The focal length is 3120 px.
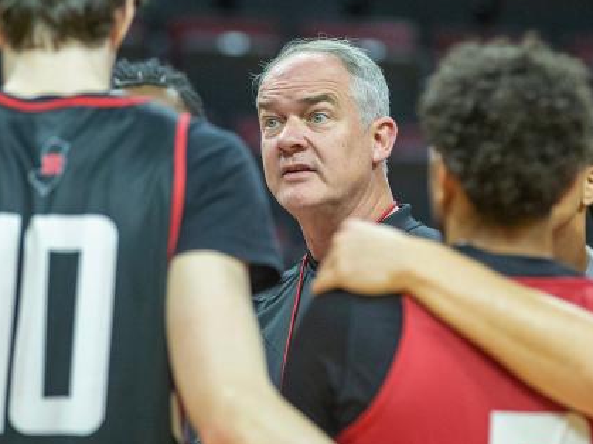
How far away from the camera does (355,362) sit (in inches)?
177

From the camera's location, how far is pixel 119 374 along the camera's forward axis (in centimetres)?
454

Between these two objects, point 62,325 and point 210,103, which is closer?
point 62,325

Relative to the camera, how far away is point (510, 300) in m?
4.38

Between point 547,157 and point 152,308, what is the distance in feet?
2.02

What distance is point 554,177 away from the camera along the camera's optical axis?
14.8ft

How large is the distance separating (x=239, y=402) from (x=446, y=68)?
26.4 inches

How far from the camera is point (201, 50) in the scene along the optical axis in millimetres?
16063

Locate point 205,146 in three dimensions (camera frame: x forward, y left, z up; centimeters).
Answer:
(464, 13, 11)

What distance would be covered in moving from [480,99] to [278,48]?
1214 centimetres

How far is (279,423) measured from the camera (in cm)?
433

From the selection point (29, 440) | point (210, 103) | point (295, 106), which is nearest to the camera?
point (29, 440)

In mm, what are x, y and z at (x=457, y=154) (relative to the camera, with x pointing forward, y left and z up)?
(4548, -235, 98)

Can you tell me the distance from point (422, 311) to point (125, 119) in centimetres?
56

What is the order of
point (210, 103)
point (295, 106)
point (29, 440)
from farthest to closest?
point (210, 103) > point (295, 106) > point (29, 440)

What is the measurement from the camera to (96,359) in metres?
4.53

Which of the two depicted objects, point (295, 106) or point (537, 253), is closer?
point (537, 253)

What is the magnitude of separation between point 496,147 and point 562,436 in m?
0.43

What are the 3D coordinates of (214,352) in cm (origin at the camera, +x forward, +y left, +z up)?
(435, 11, -18)

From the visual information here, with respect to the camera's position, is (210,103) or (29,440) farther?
(210,103)

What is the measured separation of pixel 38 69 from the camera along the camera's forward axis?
4745 millimetres

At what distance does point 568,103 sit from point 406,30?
12.6 m

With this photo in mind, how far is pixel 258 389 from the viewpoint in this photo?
434 cm
